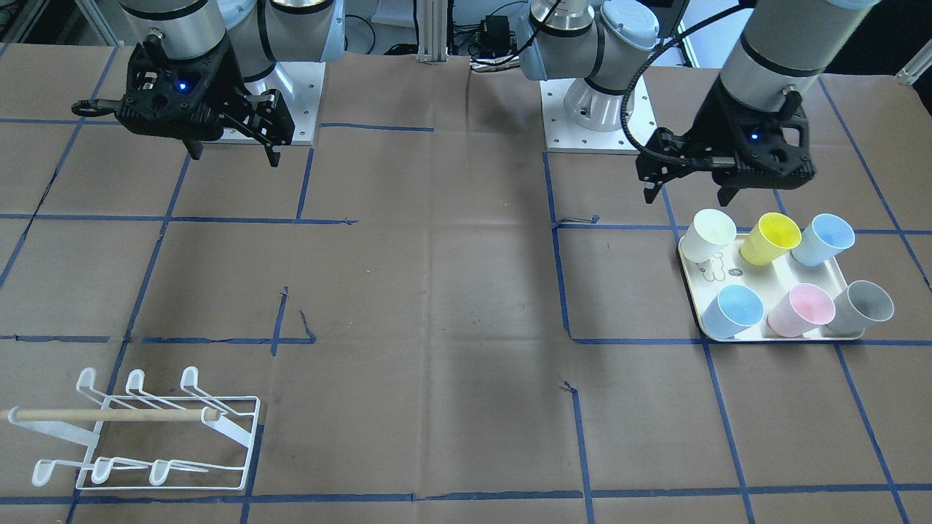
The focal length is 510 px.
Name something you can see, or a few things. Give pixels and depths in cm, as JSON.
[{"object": "aluminium frame post", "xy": [432, 14], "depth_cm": 109.0}, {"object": "yellow plastic cup", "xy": [772, 234], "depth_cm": 93.3}, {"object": "black corrugated cable conduit", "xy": [646, 153], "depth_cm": 55.6}, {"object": "pink plastic cup", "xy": [807, 307], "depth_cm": 87.4}, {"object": "white plastic cup", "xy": [709, 231], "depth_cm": 94.3}, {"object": "white wire cup rack", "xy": [189, 455], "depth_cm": 74.8}]
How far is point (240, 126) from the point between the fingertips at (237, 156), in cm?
8.0
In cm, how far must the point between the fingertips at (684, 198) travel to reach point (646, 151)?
10.2
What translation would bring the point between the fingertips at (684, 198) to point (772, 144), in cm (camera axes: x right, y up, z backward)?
5.7, 4.5, 8.6
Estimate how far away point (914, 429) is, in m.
0.821
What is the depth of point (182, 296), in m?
0.872
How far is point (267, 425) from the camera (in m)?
0.772
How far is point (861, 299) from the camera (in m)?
0.876
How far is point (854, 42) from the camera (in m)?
2.003
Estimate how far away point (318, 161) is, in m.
1.035
